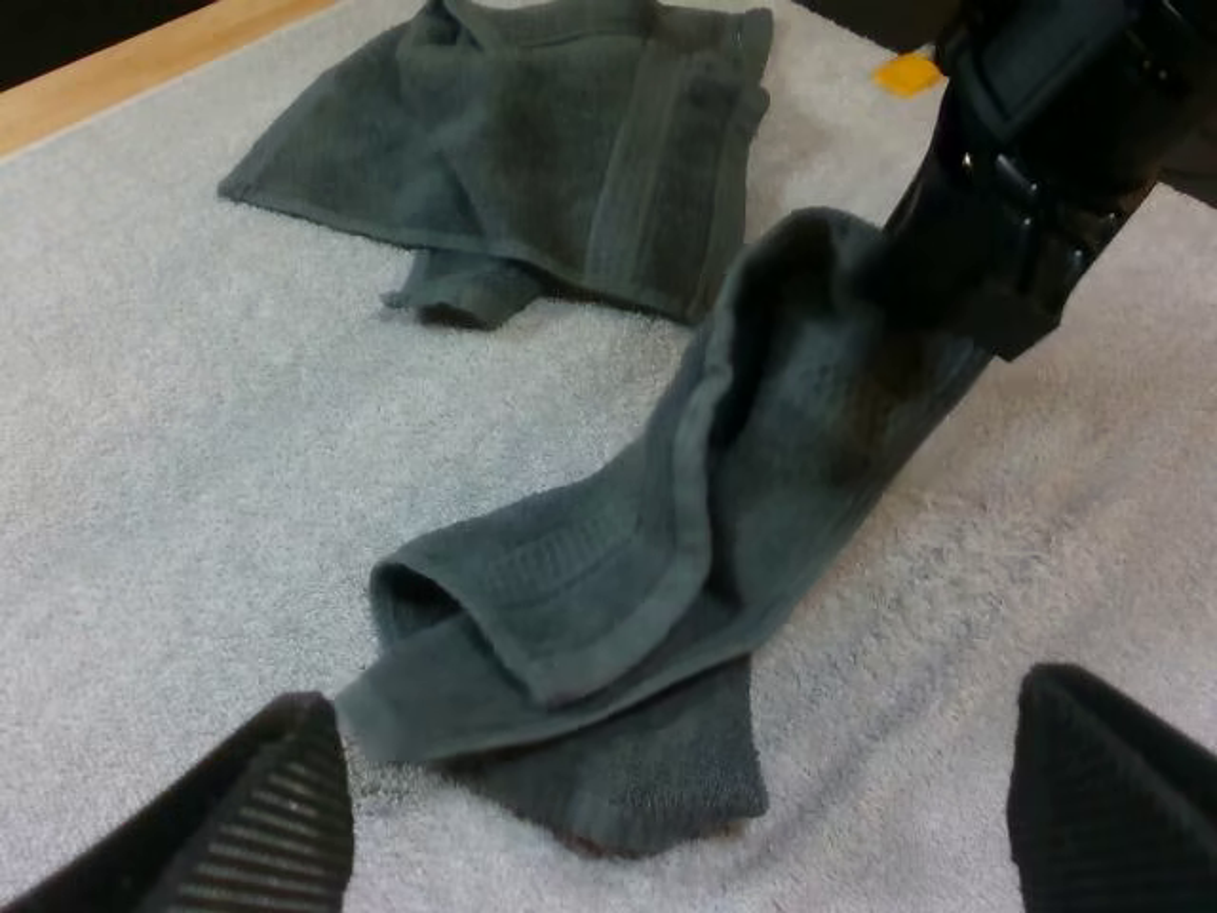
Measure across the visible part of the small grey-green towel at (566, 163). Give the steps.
Physical size ≈ 25.1 cm
Endpoints: (238, 163), (746, 163)
Apparent size = 746 − 238 = 508 px
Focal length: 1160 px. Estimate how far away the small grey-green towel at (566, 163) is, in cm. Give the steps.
Depth = focal length × physical size ÷ apparent size = 1160 × 25.1 ÷ 508 = 57.3 cm
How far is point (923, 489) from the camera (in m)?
0.478
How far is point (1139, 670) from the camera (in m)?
0.430
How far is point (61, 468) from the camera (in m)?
0.455
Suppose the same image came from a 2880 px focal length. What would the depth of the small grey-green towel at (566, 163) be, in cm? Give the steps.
Depth = focal length × physical size ÷ apparent size = 2880 × 25.1 ÷ 508 = 142.3 cm
